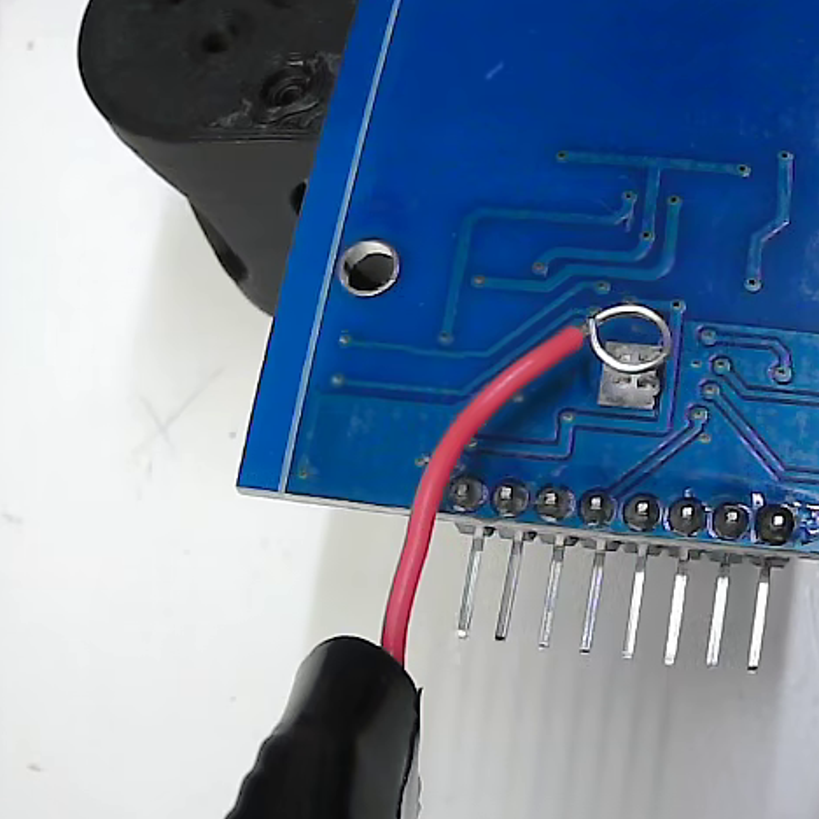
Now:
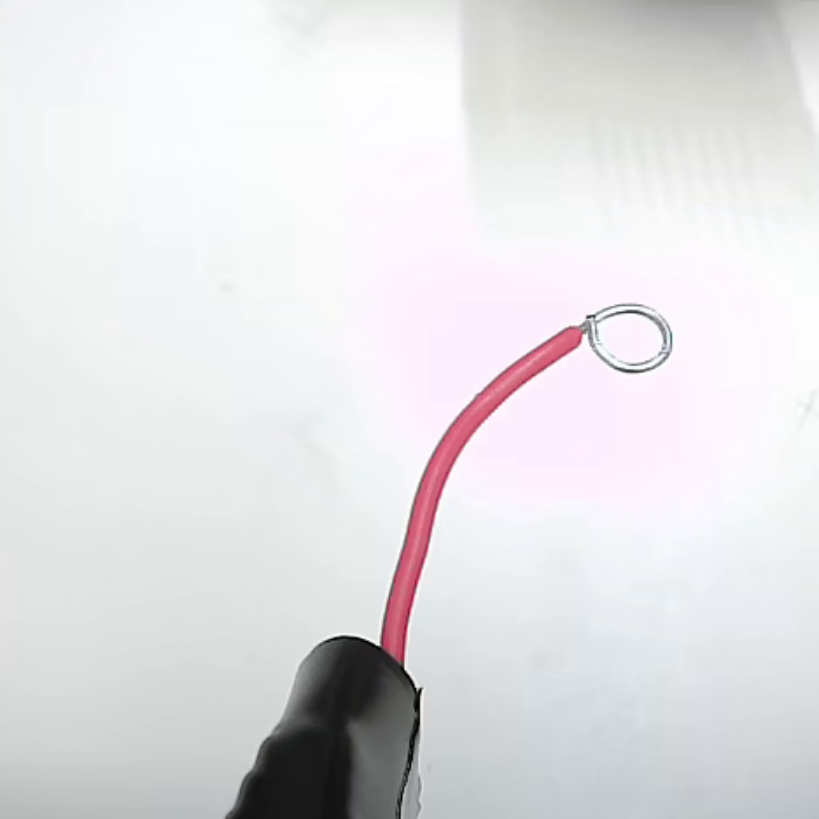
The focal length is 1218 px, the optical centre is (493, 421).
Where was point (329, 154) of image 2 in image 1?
[150, 637]
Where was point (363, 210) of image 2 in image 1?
[173, 728]
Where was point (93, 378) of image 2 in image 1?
out of view
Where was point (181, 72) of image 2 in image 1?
[20, 472]
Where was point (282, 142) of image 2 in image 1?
[104, 607]
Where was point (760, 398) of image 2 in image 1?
out of view
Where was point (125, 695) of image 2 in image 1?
out of view
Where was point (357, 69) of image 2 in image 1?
[200, 503]
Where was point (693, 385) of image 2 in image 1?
out of view
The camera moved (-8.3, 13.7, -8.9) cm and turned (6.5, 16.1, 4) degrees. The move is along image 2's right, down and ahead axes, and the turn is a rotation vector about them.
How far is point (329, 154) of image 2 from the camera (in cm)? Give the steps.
In image 1: (150, 637)
Lens distortion: too large to triangulate
Depth ≈ 28.1 cm
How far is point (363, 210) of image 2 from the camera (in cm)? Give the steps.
In image 1: (173, 728)
Lens distortion: too large to triangulate
Depth ≈ 27.4 cm
